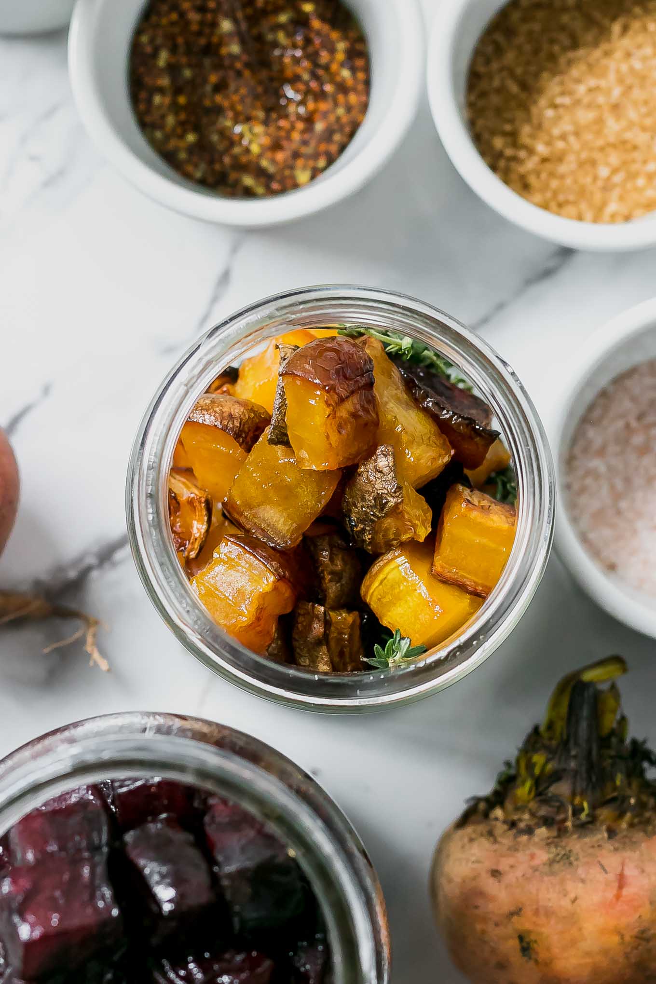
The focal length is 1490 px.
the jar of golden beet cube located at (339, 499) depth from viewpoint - 0.331 m
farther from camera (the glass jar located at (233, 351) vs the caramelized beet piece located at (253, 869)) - the glass jar
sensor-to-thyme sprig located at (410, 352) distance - 0.347 m
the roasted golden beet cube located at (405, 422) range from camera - 0.319 m
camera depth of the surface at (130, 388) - 0.399 m
